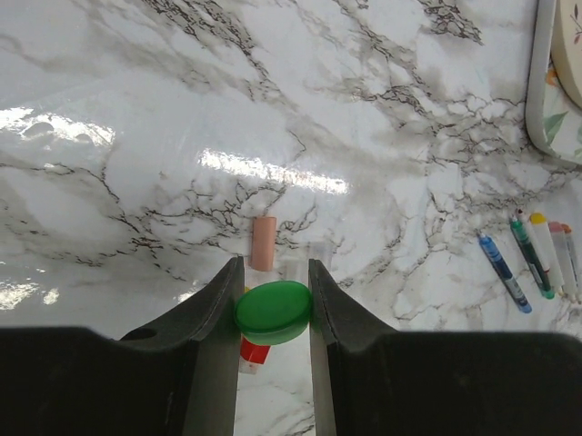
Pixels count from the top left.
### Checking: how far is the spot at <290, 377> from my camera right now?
Depth: 22.5 centimetres.

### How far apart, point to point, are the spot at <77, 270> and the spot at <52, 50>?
Looks like 9.5 centimetres.

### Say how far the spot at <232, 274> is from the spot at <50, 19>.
Around 13.3 centimetres, point to point.

